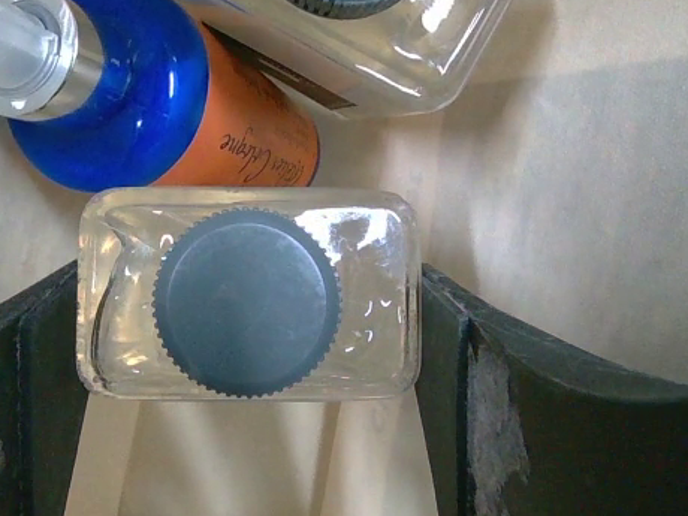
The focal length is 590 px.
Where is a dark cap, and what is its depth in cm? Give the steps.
Pixel: (247, 295)
Endpoints: (246, 210), (246, 395)
Apparent span = 395 - 210 = 185 px
Physical span ≈ 2.9 cm
Depth = focal length × physical span / apparent span = 590 × 2.9 / 185 = 9.2 cm
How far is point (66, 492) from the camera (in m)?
0.114
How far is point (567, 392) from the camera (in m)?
0.069
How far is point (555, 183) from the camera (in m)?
0.154
